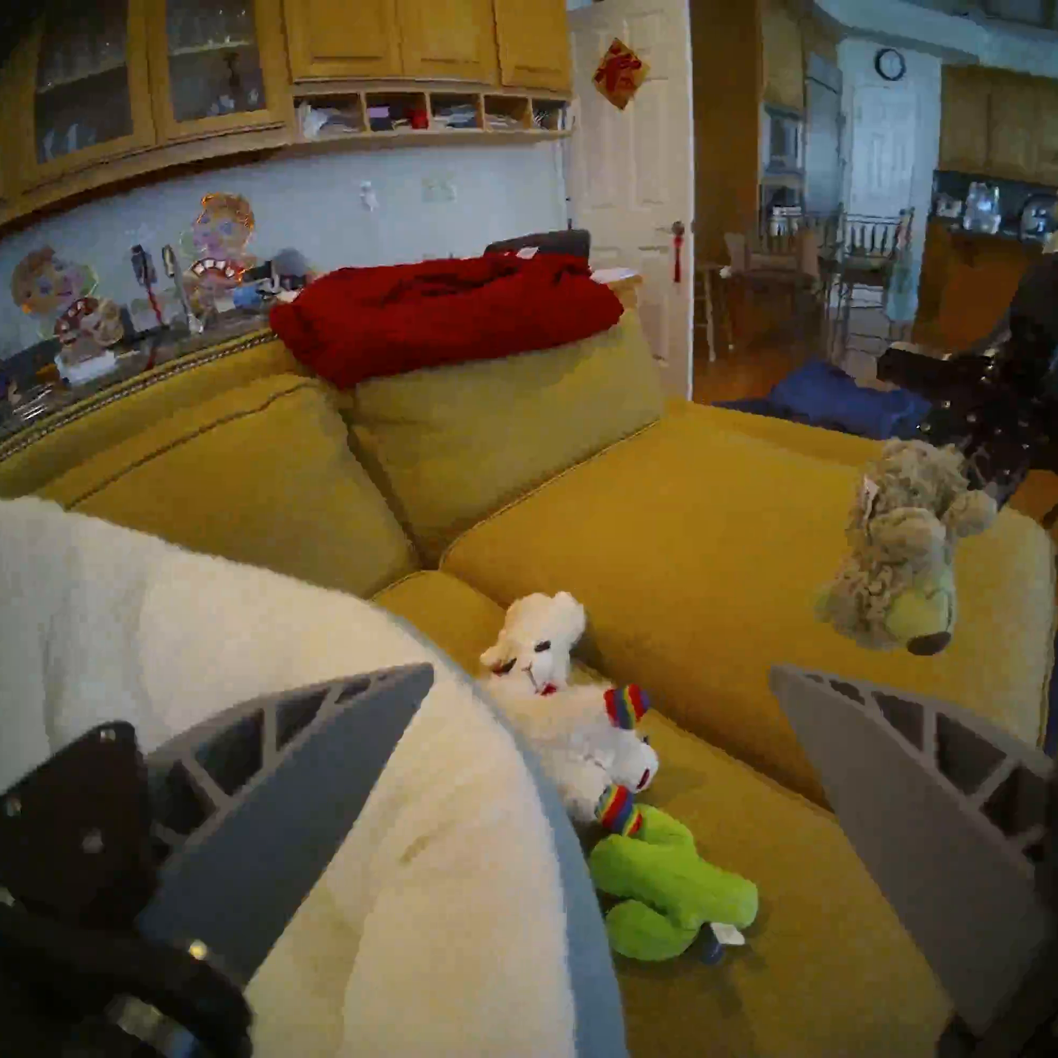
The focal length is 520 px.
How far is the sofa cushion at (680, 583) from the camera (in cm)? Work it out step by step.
Physical span ≈ 67.8 cm
Edges: (484, 522), (1044, 696)
Span in pixels = √((1044 - 484)² + (696 - 522)²) = 586 px
Depth = focal length × physical span / span in pixels = 520 × 67.8 / 586 = 60.2 cm
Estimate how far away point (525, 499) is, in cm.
75.2
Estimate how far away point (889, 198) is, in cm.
412.2
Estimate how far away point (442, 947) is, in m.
0.152
